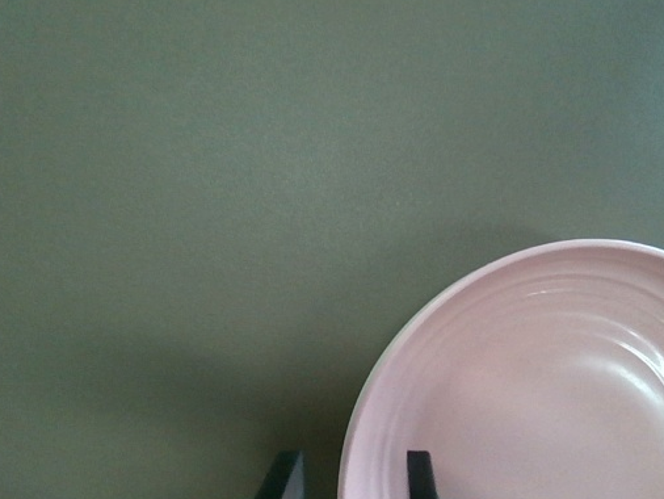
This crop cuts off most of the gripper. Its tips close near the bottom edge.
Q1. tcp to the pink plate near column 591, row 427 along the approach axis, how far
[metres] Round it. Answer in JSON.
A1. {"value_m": 0.05}

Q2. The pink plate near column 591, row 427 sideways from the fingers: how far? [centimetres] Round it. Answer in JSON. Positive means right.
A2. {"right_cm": 10}

